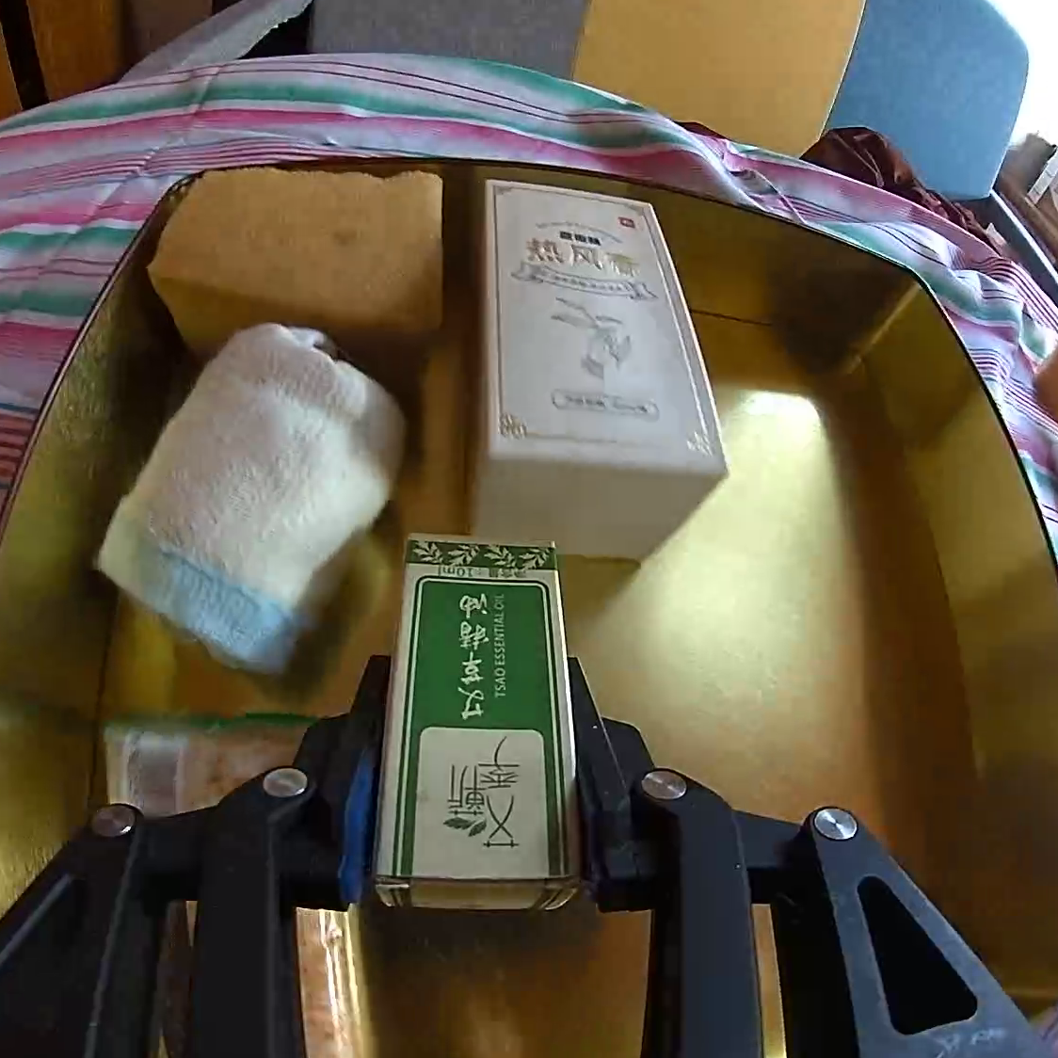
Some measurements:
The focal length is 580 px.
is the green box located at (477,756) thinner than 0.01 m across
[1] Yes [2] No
[2]
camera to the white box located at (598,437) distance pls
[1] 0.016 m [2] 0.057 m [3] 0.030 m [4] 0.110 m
[4]
